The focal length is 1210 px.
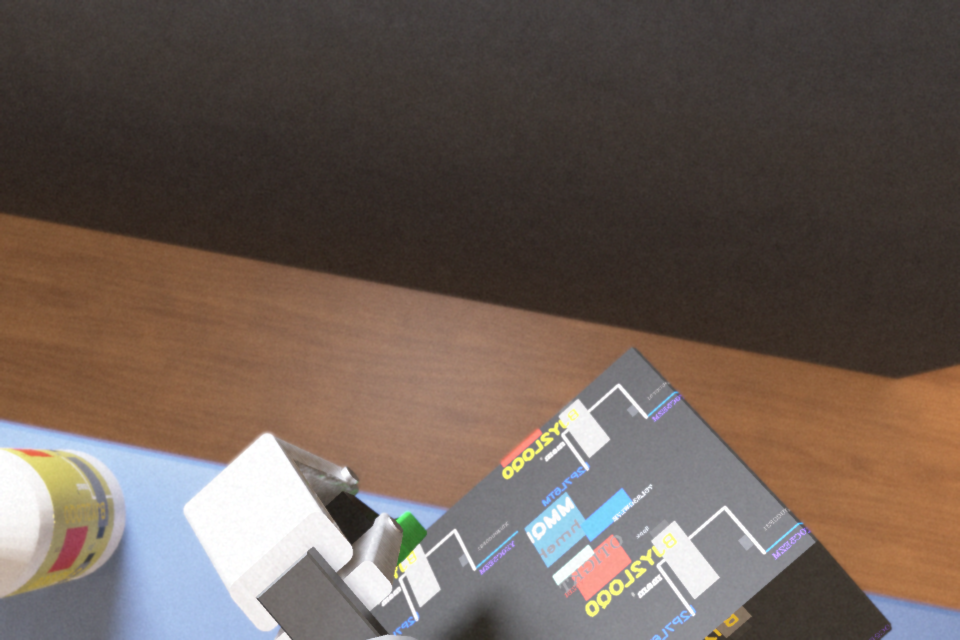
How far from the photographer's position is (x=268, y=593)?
231mm

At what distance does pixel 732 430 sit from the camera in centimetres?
135.7

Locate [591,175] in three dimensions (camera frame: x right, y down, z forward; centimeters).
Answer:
(6.4, -8.3, 69.2)

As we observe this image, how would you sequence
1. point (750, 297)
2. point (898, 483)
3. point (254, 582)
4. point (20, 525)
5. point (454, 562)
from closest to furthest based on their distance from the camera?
point (254, 582)
point (454, 562)
point (20, 525)
point (750, 297)
point (898, 483)

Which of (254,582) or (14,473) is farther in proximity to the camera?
(14,473)

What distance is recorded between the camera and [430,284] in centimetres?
131.5

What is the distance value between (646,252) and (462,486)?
54.8cm

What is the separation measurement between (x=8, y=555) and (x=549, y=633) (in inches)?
9.71

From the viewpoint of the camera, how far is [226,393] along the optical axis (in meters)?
1.390

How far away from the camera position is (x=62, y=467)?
504mm

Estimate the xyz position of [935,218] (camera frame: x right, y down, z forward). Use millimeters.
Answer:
(242, -54, 641)

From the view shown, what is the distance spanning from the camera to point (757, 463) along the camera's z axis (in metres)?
1.351

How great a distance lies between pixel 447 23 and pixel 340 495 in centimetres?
27.1

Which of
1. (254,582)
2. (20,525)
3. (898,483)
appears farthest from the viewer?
(898,483)

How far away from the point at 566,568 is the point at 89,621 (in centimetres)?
32.3

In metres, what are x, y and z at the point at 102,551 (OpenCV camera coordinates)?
(-0.167, 0.102, 0.534)

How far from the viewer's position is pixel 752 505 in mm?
279

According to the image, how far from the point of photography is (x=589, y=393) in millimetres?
342

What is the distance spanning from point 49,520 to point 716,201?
1.336ft

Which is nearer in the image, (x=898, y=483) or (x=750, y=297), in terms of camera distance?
(x=750, y=297)

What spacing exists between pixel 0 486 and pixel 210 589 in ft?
0.417

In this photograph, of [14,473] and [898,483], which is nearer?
[14,473]

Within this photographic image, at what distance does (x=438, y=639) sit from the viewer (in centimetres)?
31.6
